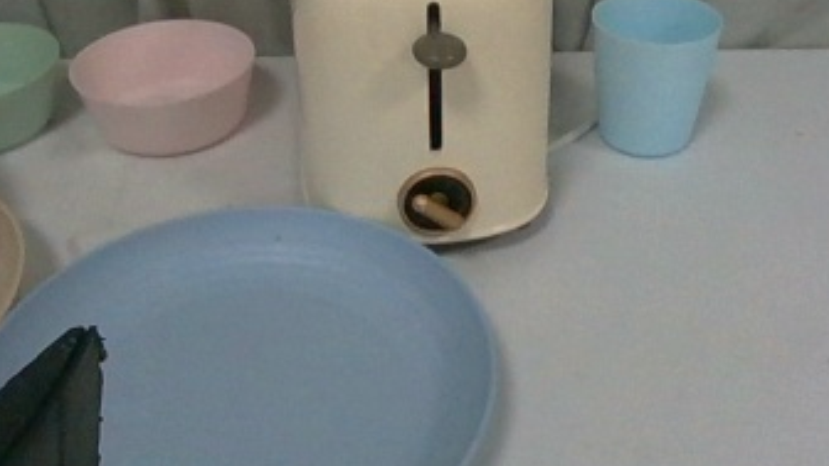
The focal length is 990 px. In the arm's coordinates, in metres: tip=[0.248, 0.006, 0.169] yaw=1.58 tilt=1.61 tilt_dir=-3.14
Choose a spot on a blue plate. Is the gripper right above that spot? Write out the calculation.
Blue plate: at (247, 400)
Where the gripper would land: below the image
Offset right in the image ≈ -0.077 m
Offset up in the image ≈ 0.251 m
Image right, in the arm's axes = (cos(yaw), sin(yaw)) = (cos(1.58), sin(1.58)) = (-0.009, 1.000)
Image up, in the arm's axes = (-sin(yaw), cos(yaw)) = (-1.000, -0.009)
Move = offset right × image right + offset up × image up = -0.077 × (-0.009, 1.000) + 0.251 × (-1.000, -0.009) = (-0.250, -0.079) m
Goal = tip + move = (0.248, 0.006) + (-0.250, -0.079) = (-0.002, -0.073) m
Distance to move = √((-0.250)² + (-0.079)²) = 0.262 m
Lined up (within 0.02 m)? 0.262 ≥ 0.02, so no
